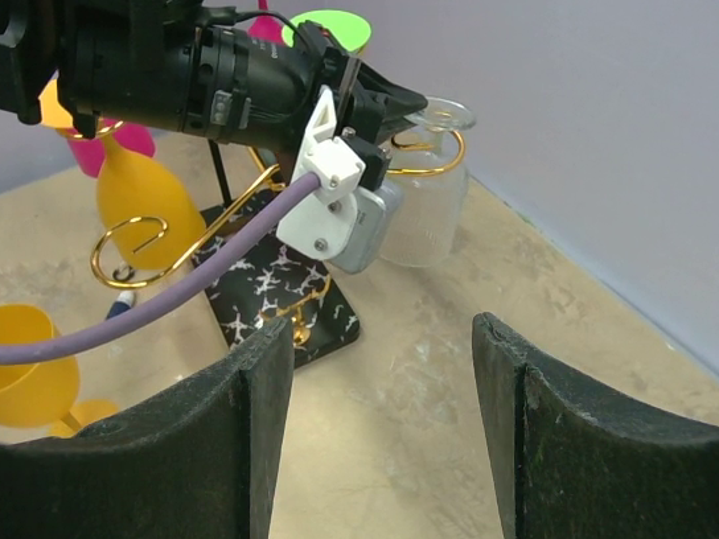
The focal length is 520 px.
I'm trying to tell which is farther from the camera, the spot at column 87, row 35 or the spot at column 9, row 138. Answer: spot at column 9, row 138
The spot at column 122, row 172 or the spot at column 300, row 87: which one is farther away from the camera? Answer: spot at column 122, row 172
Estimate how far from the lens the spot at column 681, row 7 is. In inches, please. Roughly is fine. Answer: 18
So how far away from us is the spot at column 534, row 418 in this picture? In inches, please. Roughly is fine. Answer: 3
